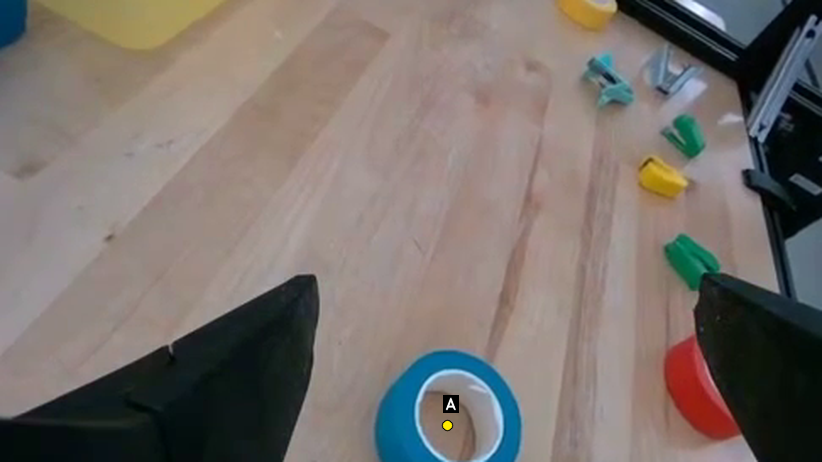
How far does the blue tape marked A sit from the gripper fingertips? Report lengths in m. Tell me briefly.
My estimate: 0.172 metres.

